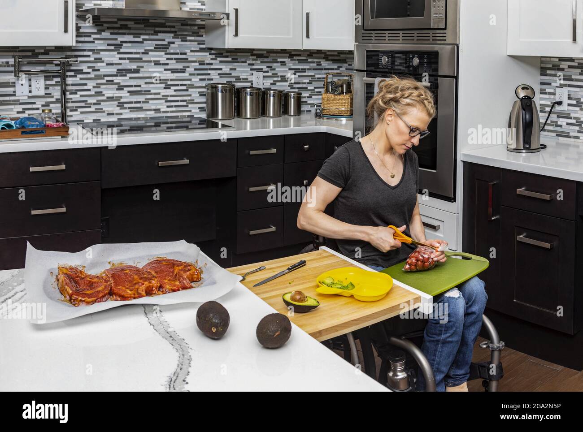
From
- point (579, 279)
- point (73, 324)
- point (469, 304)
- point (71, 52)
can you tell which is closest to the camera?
point (73, 324)

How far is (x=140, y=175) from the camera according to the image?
3242mm

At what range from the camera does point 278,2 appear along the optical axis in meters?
3.80

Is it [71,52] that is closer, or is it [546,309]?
[546,309]

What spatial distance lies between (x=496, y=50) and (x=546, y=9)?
0.92 feet

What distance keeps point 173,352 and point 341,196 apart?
3.39 feet

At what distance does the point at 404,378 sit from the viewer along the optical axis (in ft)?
5.58

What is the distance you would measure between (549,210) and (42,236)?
7.73ft

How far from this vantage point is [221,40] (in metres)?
3.74

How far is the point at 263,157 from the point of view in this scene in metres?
3.58

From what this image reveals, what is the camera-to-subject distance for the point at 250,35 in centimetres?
376

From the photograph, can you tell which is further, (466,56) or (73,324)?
(466,56)

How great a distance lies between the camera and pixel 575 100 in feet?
10.5

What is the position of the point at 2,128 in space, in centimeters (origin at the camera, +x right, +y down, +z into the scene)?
(-141, -43, 305)

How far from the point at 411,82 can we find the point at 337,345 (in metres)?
0.89

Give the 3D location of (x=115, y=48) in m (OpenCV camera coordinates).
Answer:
(-1.04, -0.99, 3.66)

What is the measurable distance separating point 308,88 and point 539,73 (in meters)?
1.64

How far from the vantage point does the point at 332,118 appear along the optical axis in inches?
160

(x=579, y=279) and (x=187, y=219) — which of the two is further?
(x=187, y=219)

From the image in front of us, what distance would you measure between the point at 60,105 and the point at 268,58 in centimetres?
141

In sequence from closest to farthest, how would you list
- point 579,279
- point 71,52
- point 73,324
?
1. point 73,324
2. point 579,279
3. point 71,52

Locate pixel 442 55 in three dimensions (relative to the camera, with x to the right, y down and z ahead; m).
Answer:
(0.71, -0.76, 2.94)

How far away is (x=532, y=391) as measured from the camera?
8.36 ft
